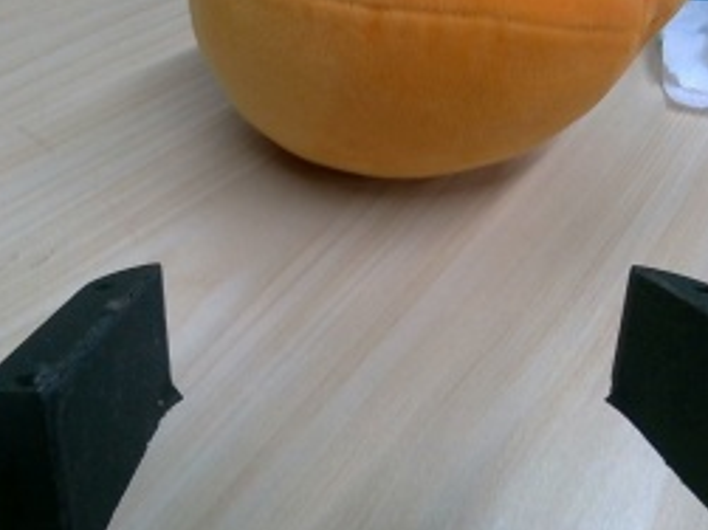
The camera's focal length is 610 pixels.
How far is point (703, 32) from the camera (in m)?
0.30
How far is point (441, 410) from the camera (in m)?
0.17
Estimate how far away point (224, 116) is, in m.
0.23
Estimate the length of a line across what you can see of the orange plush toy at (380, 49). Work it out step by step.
Physical size ≈ 12.8 cm
Edge pixels: (201, 49), (638, 49)
Size in the image = 638 - 201 = 437 px
